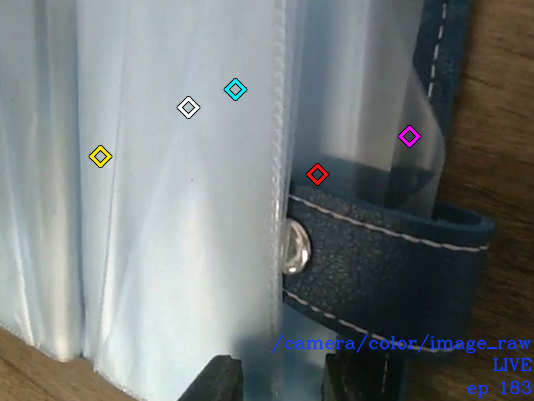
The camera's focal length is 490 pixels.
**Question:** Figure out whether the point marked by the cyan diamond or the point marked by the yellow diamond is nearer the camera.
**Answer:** point marked by the cyan diamond

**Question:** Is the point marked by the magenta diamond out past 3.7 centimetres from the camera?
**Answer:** Yes

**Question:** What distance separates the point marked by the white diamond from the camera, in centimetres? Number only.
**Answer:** 8.5

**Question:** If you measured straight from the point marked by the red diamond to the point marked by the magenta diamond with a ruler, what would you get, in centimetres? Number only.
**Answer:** 1.6

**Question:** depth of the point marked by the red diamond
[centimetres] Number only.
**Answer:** 8.2

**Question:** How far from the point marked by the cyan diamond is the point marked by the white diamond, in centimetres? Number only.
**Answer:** 1.1

